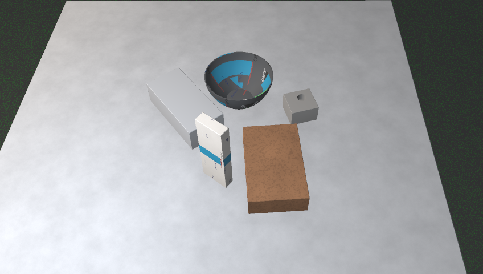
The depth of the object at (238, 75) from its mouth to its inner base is 7.9 cm.
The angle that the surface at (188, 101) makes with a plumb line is 90°.
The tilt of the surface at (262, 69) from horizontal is 67°.
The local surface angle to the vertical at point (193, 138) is 0°.
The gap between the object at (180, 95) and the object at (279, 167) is 5.1 cm.
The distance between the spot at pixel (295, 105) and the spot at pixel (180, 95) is 26.6 cm.
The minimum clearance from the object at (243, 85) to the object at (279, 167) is 5.1 cm.
